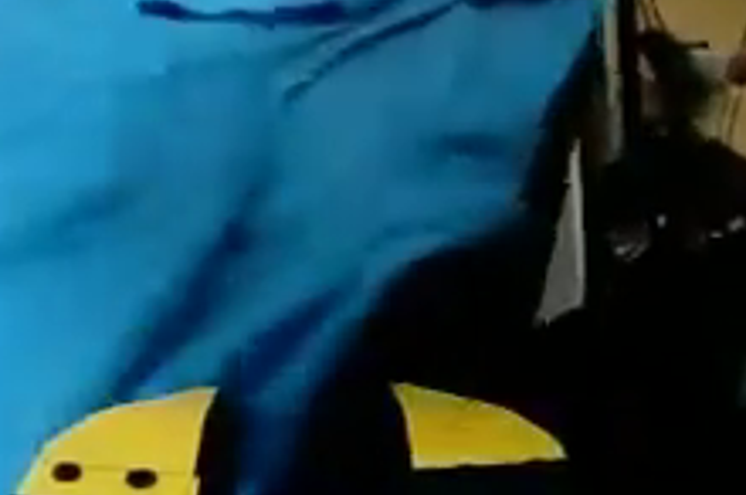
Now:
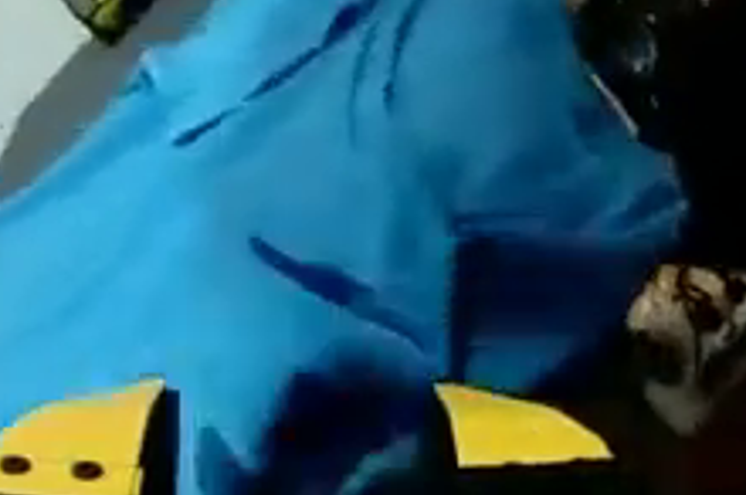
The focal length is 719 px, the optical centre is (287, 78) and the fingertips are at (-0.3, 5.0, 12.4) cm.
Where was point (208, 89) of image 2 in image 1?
out of view
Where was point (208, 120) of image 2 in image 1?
[180, 8]
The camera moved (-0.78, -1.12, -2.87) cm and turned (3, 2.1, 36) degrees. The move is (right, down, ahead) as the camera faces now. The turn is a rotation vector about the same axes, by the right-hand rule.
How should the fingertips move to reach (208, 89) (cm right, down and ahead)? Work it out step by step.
Match in image 1: out of view, so can't triangulate
Estimated depth ~ 38.5 cm
Right of the camera = (x - centre x) * depth / focal length = (208 - 287) * 38.5 / 719 = -4.2 cm
Down from the camera = (y - centre y) * depth / focal length = (89 - 78) * 38.5 / 719 = 0.6 cm
From the fingertips = (right, down, depth) - fingertips = (-4.2, 0.6, 38.5) - (-0.3, 5.0, 12.4) = (-3.9, -4.4, 26.1) cm
Would the fingertips close on that exact spot? no
